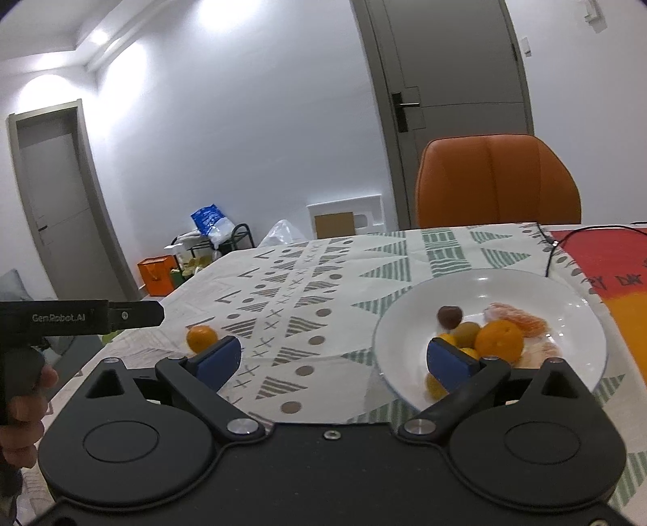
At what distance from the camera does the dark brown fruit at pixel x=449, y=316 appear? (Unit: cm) 27.2 cm
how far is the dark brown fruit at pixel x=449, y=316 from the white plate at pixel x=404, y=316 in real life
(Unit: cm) 4.4 cm
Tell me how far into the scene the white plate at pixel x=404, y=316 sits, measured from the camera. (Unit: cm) 28.0 cm
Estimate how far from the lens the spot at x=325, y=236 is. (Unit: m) 1.840 m
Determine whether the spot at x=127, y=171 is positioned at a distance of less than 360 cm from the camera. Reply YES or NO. YES
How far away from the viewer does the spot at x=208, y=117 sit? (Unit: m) 1.739 m
